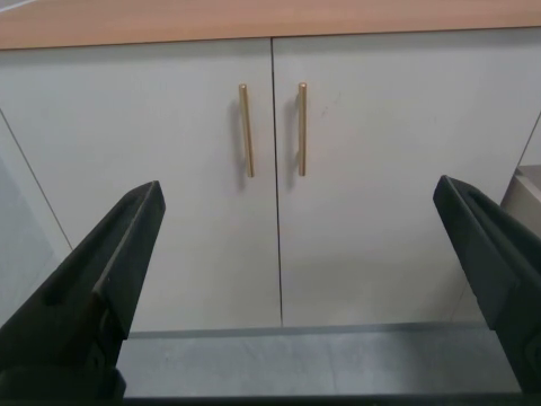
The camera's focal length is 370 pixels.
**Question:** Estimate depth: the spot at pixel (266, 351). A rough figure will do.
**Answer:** Estimated at 37in.

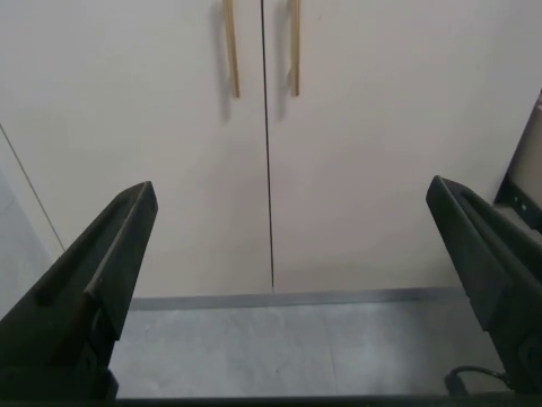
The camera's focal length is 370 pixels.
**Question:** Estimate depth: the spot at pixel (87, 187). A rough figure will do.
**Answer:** Estimated at 25in.

